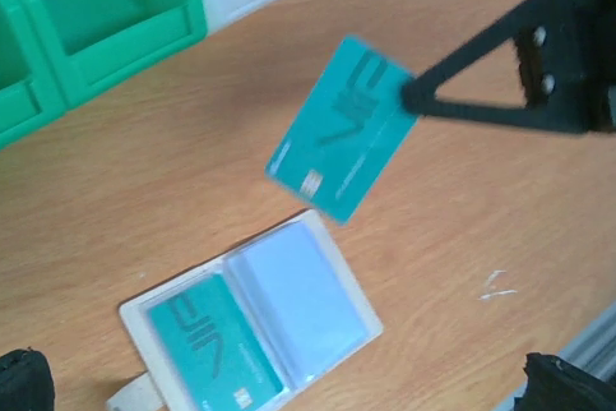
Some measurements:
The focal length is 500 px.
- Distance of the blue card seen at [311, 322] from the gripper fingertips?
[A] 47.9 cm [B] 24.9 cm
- B
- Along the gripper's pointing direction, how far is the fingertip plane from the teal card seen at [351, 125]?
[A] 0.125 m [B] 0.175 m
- B
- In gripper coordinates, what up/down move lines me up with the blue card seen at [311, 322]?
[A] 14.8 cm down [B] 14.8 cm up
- A
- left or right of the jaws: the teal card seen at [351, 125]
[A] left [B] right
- B
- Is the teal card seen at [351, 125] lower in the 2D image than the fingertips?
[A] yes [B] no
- B
